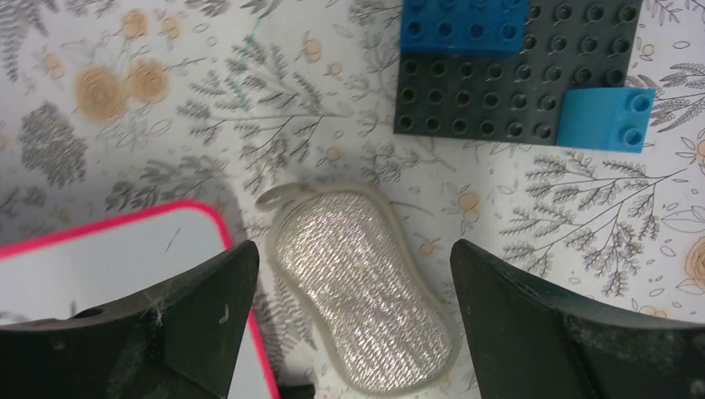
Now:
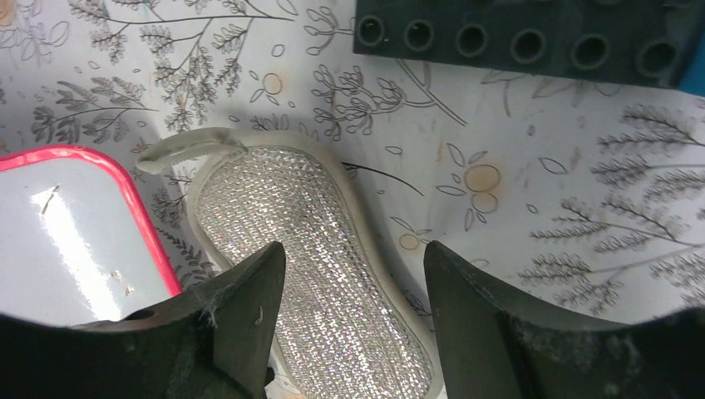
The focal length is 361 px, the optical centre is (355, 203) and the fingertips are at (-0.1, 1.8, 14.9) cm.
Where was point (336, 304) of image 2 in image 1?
[382, 304]
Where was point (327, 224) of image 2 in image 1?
[376, 242]
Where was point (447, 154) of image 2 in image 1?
[447, 189]
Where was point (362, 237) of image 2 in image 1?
[401, 247]
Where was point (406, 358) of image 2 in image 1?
[436, 336]
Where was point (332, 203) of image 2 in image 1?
[379, 226]
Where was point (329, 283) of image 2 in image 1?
[378, 287]
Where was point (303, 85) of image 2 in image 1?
[354, 154]
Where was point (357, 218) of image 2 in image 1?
[398, 234]
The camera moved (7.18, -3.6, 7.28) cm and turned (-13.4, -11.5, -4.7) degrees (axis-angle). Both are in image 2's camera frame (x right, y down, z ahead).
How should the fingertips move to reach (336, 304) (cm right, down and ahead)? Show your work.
Same point in image 1: (382, 304)
Lens distortion: small
With the camera's turn undone = (382, 304) rotated by (13.4, 11.5, 4.7) degrees = (450, 224)
Shift in x = 450 - 336 = 114 px
Pixels from centre = 450 - 355 = 95 px
Depth = (focal length * move right - pixels from centre * move ahead) / shift = (361 * 7.18 - 95 * 7.28) / 114 = (2591.98 - 691.6) / 114 = 1900.38 / 114 = 16.7 cm
Right of the camera = (x - centre x) * depth / focal length = (336 - 355) * 16.7 / 361 = -0.9 cm
Down from the camera = (y - centre y) * depth / focal length = (304 - 203) * 16.7 / 361 = 4.7 cm
Offset = (right, down, depth) - fingertips = (-0.9, 4.7, 16.7) - (-0.1, 1.8, 14.9) = (-0.8, 2.9, 1.8) cm
Between the fingers? no
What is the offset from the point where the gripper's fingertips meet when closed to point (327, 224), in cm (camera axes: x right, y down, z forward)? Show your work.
Same point in image 1: (376, 242)
Lens distortion: small
With the camera's turn undone = (376, 242) rotated by (13.4, 11.5, 4.7) degrees = (451, 162)
Shift in x = 451 - 327 = 124 px
Pixels from centre = 451 - 355 = 96 px
Depth = (focal length * move right - pixels from centre * move ahead) / shift = (361 * 7.18 - 96 * 7.28) / 124 = (2591.98 - 698.88) / 124 = 1893.1 / 124 = 15.3 cm
Right of the camera = (x - centre x) * depth / focal length = (327 - 355) * 15.3 / 361 = -1.2 cm
Down from the camera = (y - centre y) * depth / focal length = (224 - 203) * 15.3 / 361 = 0.9 cm
Offset = (right, down, depth) - fingertips = (-1.2, 0.9, 15.3) - (-0.1, 1.8, 14.9) = (-1.1, -0.9, 0.4) cm
Between the fingers? maybe
